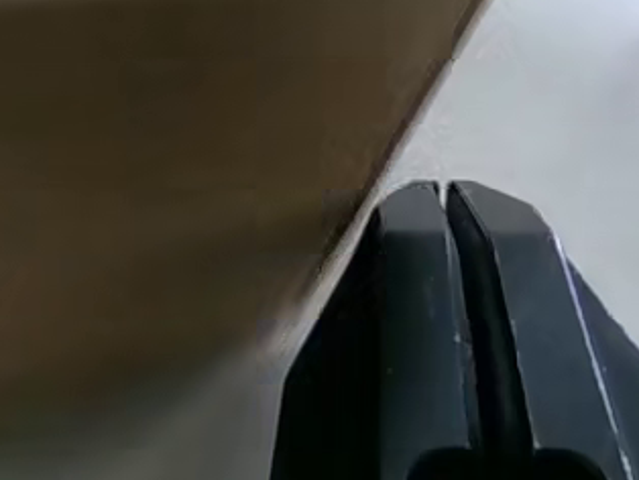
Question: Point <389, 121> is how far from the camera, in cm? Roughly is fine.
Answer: 8 centimeters

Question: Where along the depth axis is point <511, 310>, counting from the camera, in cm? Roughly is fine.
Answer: 7 centimeters

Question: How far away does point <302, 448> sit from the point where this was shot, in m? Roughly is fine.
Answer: 0.06 meters

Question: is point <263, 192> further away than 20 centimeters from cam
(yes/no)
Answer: No

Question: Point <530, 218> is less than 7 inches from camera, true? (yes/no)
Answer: Yes

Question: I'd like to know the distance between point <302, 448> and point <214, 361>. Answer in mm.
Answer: 36 millimeters

